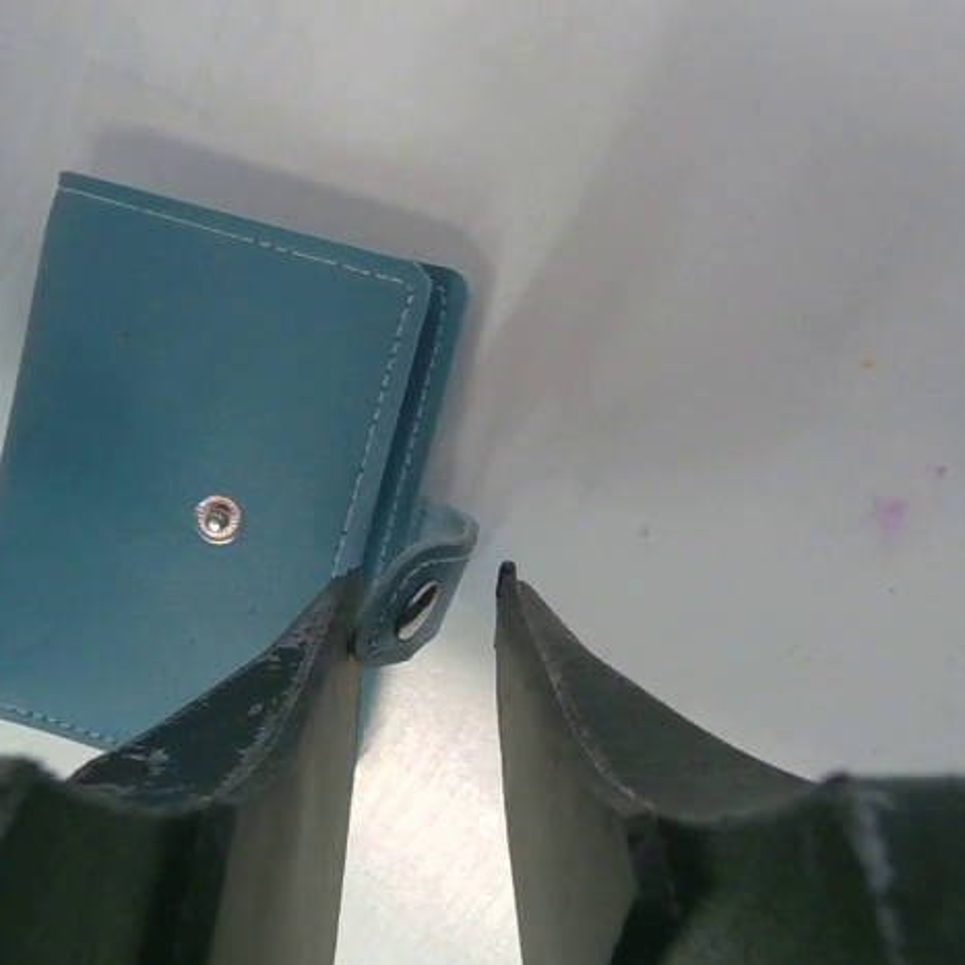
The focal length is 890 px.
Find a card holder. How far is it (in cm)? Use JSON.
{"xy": [238, 352], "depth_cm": 16.3}
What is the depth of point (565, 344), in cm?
16.5
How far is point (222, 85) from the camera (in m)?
0.166
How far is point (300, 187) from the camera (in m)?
0.167
